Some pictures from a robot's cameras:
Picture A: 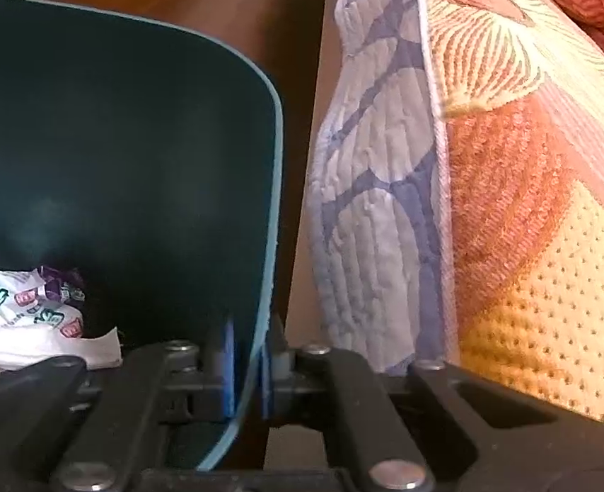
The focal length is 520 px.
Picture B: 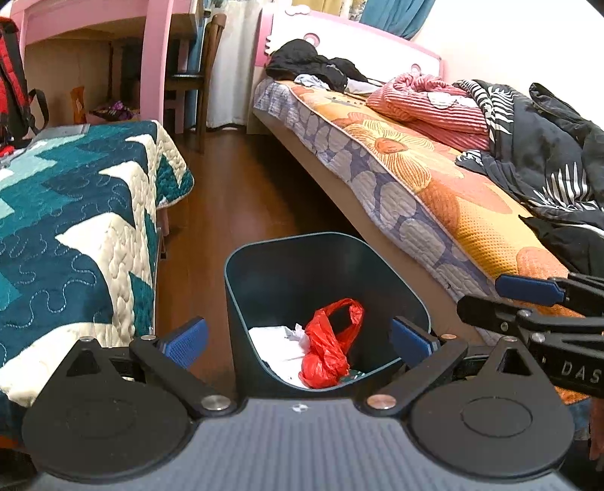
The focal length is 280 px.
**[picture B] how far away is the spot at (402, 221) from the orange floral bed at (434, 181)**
~3.8in.

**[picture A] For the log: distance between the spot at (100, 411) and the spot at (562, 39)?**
~16.6in.

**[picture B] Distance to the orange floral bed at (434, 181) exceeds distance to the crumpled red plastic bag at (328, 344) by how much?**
~2.7in.

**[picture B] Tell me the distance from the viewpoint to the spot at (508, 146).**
~20.7in.

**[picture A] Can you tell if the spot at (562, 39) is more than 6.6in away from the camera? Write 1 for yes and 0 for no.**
1

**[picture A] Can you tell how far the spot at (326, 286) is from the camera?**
~10.4in.

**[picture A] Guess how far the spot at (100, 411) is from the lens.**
~2.8in.

